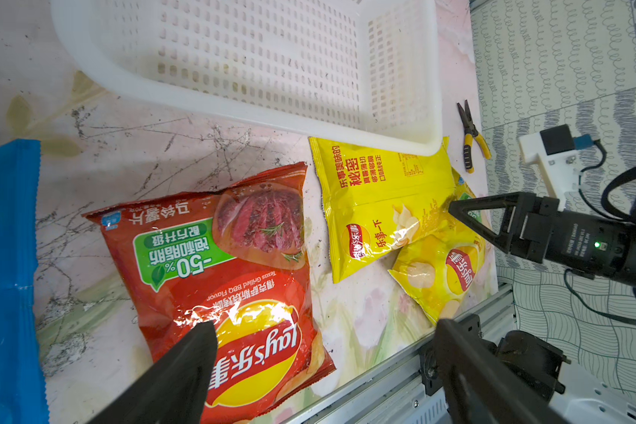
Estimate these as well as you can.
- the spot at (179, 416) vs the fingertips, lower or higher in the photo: lower
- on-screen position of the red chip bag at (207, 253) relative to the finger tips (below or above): above
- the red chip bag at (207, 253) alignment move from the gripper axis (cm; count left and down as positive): [8.8, 3.4]
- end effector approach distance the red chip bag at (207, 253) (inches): 3.4
